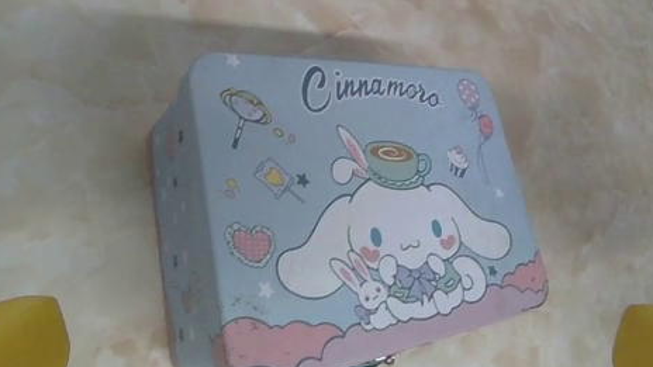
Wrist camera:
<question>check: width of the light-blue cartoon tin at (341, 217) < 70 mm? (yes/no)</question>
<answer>no</answer>
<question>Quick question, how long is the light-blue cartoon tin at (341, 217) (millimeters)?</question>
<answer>181 mm</answer>
